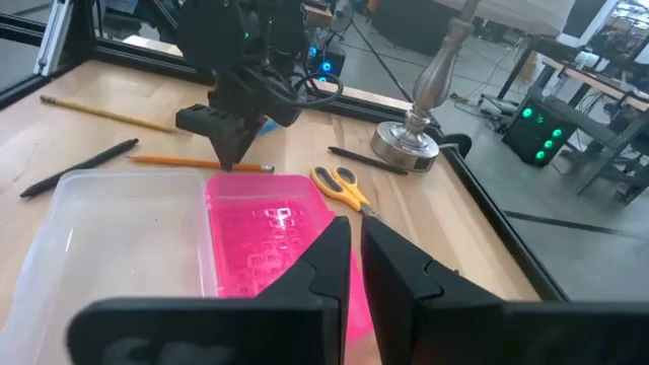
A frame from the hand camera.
Prompt: Should the robot move its gripper left or right to get away from the orange pencil at pixel (158,160)?
[A] right [B] left
Response: [A] right

Prompt: Compared with the black pen at pixel (44,186), is the orange pencil at pixel (158,160) further right or left in the photo?
[A] left [B] right
Response: [B] right

Prompt: The scissors at pixel (337,181) doesn't move, so does the black pen at pixel (44,186) have to travel farther from the camera or closer to the camera to get to it?
[A] closer [B] farther
Response: [B] farther

Prompt: As the image shows it, is the scissors at pixel (337,181) left or right of the orange pencil at pixel (158,160)?
[A] right [B] left
Response: [A] right

